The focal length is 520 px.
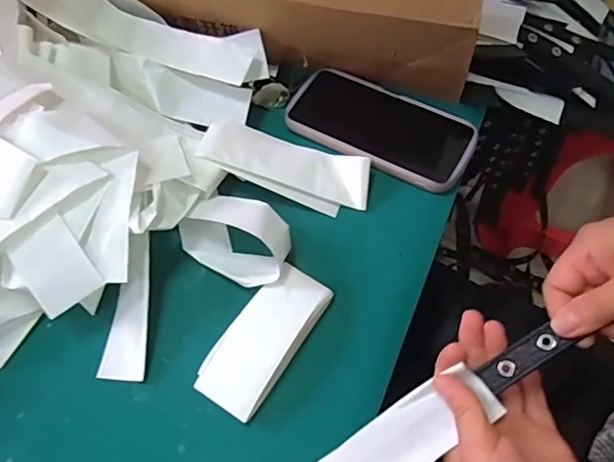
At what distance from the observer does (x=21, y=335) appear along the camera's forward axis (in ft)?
1.334

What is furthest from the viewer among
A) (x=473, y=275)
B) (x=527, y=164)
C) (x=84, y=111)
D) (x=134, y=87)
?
(x=473, y=275)

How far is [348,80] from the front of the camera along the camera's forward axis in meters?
0.520

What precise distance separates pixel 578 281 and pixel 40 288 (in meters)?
0.361

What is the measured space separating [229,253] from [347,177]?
122mm

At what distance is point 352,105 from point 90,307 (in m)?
0.305

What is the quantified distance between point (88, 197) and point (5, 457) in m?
0.195

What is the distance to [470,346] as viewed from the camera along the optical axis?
327mm

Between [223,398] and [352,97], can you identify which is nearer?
[223,398]

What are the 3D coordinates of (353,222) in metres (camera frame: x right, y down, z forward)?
(0.040, -0.007, 0.449)

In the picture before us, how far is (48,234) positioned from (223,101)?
196mm

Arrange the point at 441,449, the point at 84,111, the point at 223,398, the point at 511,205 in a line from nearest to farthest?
the point at 441,449
the point at 223,398
the point at 84,111
the point at 511,205

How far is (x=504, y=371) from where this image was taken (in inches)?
12.57

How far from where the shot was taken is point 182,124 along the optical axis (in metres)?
0.474

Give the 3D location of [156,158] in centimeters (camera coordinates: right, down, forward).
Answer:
(-12.4, -5.9, 43.1)

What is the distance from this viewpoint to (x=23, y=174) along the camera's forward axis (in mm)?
385

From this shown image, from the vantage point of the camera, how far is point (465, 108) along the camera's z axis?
502 mm

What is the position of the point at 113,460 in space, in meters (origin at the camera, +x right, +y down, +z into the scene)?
(-0.135, 0.159, 0.360)

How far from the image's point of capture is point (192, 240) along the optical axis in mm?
440

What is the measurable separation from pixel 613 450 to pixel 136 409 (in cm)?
34.9

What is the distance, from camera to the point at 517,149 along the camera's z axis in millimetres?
858

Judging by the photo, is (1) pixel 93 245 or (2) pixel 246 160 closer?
(1) pixel 93 245

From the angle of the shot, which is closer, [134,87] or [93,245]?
[93,245]
